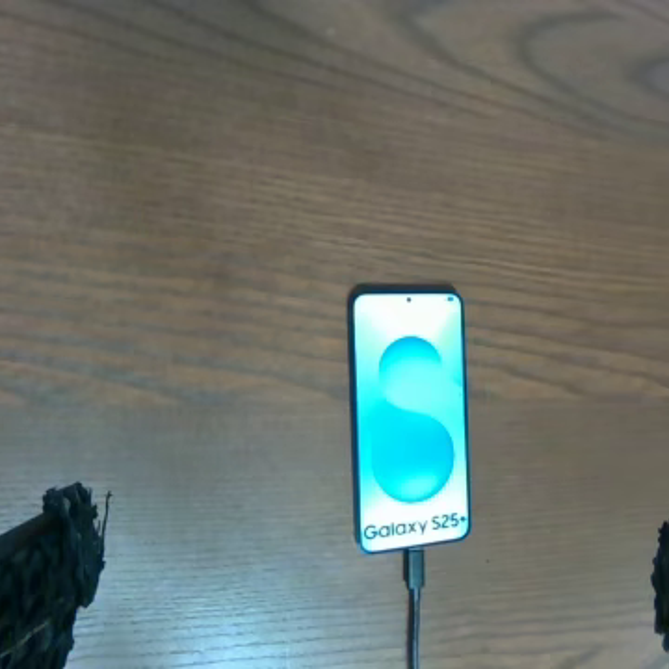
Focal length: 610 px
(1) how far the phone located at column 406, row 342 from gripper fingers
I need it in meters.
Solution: Distance is 0.279 m.
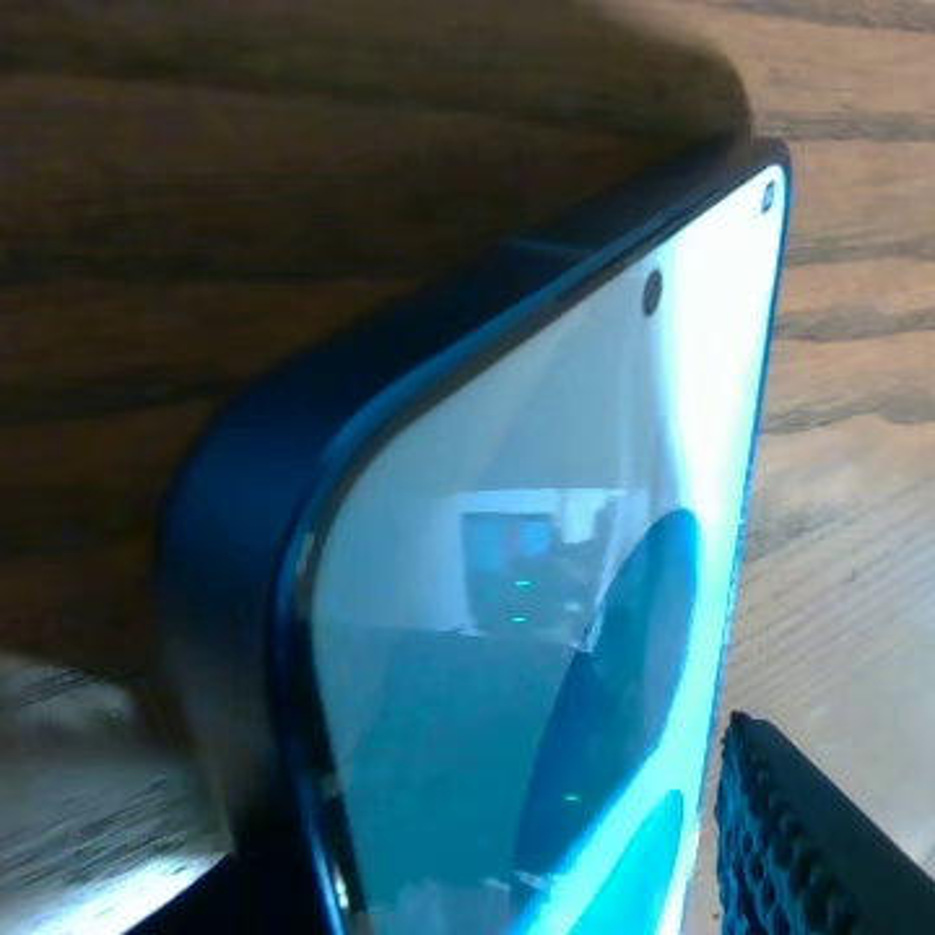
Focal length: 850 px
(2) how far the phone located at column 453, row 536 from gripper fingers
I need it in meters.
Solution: Distance is 0.041 m.
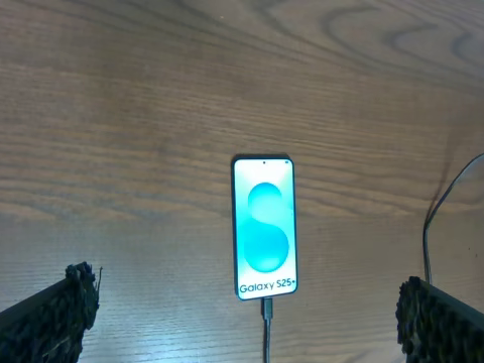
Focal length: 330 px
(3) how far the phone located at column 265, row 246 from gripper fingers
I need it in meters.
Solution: Distance is 0.280 m.
